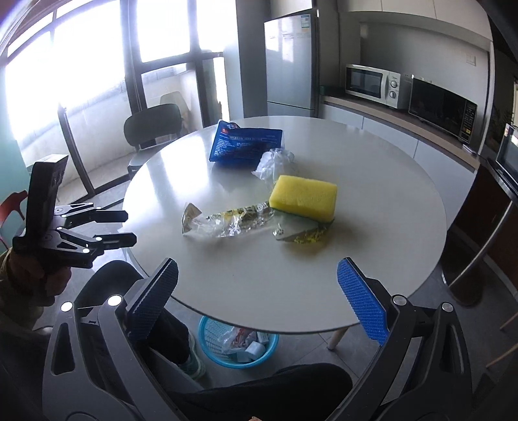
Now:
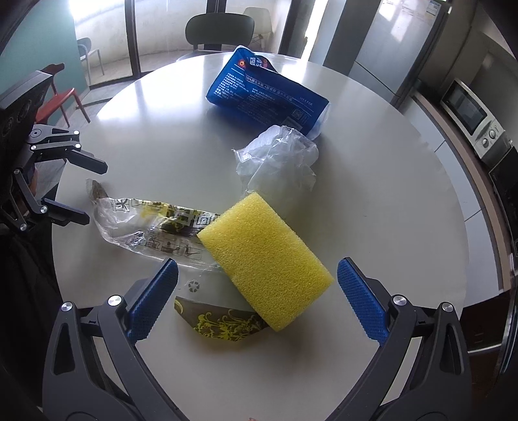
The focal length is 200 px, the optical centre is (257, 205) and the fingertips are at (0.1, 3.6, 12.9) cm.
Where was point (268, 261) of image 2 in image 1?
[306, 191]
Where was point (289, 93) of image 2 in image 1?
[259, 136]
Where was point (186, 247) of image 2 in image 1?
[261, 220]
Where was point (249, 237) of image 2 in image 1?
[292, 188]
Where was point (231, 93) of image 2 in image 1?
[224, 151]
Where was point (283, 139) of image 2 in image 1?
[275, 154]
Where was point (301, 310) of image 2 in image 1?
[334, 203]
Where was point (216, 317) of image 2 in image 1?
[302, 236]
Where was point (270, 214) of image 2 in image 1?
[294, 177]
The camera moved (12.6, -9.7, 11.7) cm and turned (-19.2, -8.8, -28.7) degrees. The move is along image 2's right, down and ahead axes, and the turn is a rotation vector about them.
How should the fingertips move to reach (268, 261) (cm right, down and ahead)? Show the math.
In image 1: (306, 191)
Lens distortion: small
Without the rotation = (306, 191) rotated by (19.2, 8.8, 28.7) degrees = (362, 157)
Parallax in y = 157 - 261 = -104 px
Pixels from centre = 157 - 205 = -48 px
Depth = (focal length * move down - pixels from centre * move ahead) / parallax = (200 * (-9.7) - (-48) * 11.7) / (-104) = (-1940 - (-561.6)) / (-104) = -1378.4 / (-104) = 13.3 cm
Right of the camera = (x - centre x) * depth / focal length = (268 - 257) * 13.3 / 200 = 0.7 cm
Down from the camera = (y - centre y) * depth / focal length = (261 - 205) * 13.3 / 200 = 3.7 cm
From the fingertips = (right, down, depth) - fingertips = (0.7, 3.7, 13.3) - (0.1, 3.6, 12.9) = (0.6, 0.1, 0.4) cm
Between the fingers? yes
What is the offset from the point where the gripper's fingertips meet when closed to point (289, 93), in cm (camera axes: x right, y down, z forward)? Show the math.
In image 1: (259, 136)
Lens distortion: significant, but it mostly cancels in the depth
Without the rotation = (259, 136) rotated by (19.2, 8.8, 28.7) degrees = (352, 68)
Parallax in x = 352 - 289 = 63 px
Pixels from centre = 352 - 257 = 95 px
Depth = (focal length * move right - pixels from centre * move ahead) / parallax = (200 * 12.6 - 95 * 11.7) / 63 = (2520 - 1111.5) / 63 = 1408.5 / 63 = 22.4 cm
Right of the camera: about 4.1 cm
Down from the camera: about -14.3 cm
From the fingertips = (right, down, depth) - fingertips = (4.1, -14.3, 22.4) - (0.1, 3.6, 12.9) = (4.0, -17.9, 9.5) cm
Between the fingers? no
